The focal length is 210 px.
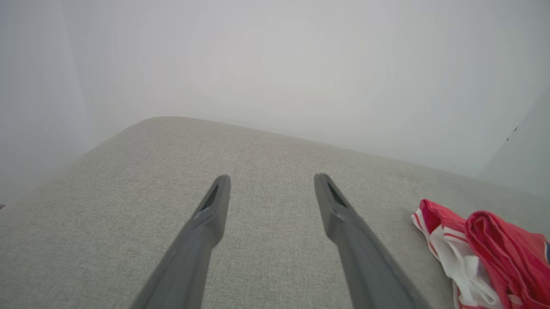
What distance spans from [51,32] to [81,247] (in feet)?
2.180

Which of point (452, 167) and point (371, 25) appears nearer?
point (371, 25)

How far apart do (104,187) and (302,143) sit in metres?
0.311

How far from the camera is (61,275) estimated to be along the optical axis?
0.169m

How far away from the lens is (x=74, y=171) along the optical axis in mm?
274

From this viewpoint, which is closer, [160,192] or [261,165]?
[160,192]

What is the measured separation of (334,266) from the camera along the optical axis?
0.214 metres

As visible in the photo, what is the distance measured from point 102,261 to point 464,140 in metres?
0.912

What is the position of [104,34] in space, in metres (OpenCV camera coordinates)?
(-0.466, -0.308, 0.556)

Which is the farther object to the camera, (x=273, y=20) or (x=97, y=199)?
(x=273, y=20)

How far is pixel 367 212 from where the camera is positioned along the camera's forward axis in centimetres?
27.4

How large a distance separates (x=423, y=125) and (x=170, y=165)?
70.0 centimetres

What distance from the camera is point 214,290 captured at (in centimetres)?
18.6

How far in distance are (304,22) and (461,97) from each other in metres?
0.502

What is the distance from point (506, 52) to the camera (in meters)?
0.529

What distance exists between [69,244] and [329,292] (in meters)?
0.252

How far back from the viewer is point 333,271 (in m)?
0.210

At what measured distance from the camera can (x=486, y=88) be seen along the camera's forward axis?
0.577 m

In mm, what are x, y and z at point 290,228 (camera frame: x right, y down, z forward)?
(18, 95, 244)

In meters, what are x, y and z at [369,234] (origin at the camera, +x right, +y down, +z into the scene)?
(0.029, 0.027, 0.065)

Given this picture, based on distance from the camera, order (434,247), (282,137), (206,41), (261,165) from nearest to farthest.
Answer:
1. (434,247)
2. (261,165)
3. (282,137)
4. (206,41)

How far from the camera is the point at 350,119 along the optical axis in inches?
25.28

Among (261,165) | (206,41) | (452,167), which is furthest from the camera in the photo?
(452,167)
